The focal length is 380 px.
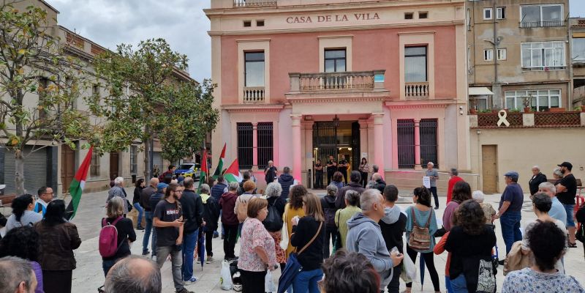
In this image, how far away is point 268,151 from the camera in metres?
19.9

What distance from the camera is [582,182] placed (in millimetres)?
19406

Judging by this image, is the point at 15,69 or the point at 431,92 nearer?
the point at 15,69

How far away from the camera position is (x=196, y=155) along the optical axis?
1676 inches

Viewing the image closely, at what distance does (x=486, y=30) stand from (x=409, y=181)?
67.2 ft

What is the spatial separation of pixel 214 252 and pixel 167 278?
6.64ft

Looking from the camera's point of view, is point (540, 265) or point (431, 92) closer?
point (540, 265)

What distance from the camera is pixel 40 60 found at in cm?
841

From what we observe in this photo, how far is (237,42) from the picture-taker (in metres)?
20.0

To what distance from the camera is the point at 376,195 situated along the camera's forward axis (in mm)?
3975

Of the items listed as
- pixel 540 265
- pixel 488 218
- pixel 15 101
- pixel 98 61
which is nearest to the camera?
pixel 540 265

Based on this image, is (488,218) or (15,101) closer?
(488,218)

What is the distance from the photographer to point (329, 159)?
18922 mm

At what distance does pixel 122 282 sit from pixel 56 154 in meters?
23.3

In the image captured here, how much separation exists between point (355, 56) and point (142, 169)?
67.2 ft

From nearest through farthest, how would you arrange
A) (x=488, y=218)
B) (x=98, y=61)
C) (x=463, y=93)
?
1. (x=488, y=218)
2. (x=98, y=61)
3. (x=463, y=93)

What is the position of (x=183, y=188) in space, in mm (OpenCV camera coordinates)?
(-2037, 784, 7012)

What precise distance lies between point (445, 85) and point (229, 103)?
1117 centimetres

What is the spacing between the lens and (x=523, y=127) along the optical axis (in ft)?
64.5

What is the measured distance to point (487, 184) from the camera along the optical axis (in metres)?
20.2

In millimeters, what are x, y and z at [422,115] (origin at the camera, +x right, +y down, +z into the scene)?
(6544, -1567, 18969)

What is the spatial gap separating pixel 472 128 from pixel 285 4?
1175 cm

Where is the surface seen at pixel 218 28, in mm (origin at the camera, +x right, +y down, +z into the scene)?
(-3936, -6263, 19953)
